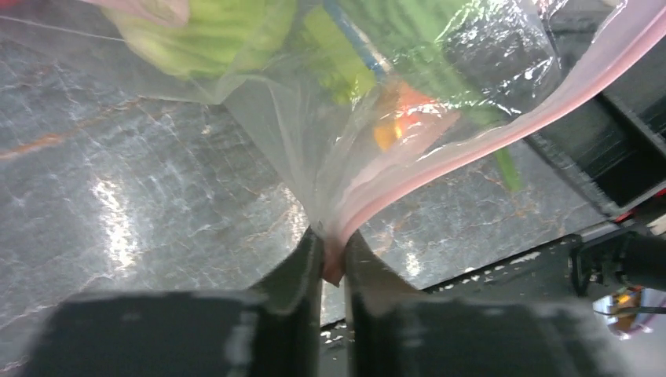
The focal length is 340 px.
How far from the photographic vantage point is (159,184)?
0.217 metres

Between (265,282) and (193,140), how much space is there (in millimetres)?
167

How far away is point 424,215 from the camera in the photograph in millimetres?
303

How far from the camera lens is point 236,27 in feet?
0.753

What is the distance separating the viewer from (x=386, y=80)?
0.848 ft

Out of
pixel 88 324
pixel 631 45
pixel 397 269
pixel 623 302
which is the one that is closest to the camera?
pixel 88 324

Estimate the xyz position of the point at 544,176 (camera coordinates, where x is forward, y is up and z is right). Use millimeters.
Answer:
(368, 14, 225)

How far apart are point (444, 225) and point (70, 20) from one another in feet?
1.013

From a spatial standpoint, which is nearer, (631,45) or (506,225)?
(631,45)

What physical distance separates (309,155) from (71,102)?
14.7 cm

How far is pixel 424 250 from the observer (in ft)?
0.997

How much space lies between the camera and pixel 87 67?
19.9 cm

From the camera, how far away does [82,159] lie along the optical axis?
0.199m

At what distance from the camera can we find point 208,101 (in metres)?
0.227

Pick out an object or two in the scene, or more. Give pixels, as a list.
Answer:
- pink zipper [479, 141]

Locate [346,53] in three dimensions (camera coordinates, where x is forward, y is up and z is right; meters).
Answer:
(0.252, 0.102, 0.006)

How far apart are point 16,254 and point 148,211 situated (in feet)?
0.226

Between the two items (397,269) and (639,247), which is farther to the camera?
(639,247)
